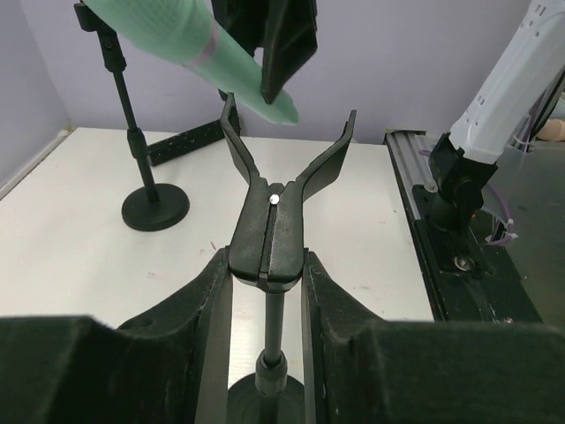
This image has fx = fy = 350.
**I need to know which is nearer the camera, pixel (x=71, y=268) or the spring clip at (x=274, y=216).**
spring clip at (x=274, y=216)

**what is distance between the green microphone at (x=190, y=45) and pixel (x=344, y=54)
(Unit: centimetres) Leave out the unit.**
57.1

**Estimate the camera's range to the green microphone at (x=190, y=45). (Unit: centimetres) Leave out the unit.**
19.4

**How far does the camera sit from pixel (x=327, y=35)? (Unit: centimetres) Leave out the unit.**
66.6

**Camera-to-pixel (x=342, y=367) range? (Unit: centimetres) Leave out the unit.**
4.8

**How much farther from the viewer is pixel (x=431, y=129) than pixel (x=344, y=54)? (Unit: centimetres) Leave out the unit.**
10.4

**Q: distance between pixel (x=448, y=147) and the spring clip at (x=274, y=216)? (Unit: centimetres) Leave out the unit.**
44.0

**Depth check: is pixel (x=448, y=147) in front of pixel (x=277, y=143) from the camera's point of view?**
yes

